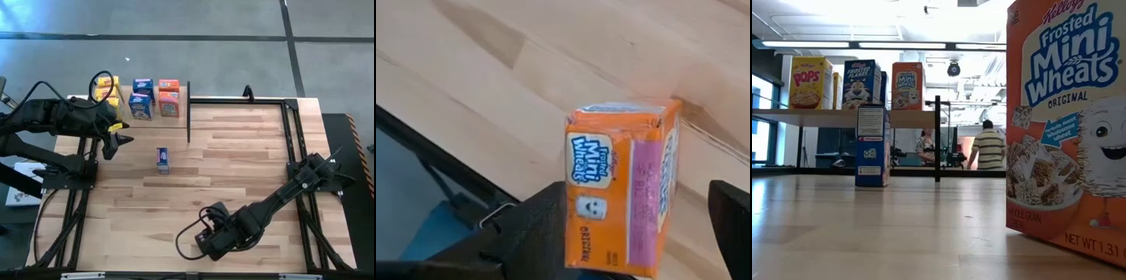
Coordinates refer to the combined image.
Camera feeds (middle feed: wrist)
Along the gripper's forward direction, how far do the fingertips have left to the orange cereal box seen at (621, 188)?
It's 1.9 cm.
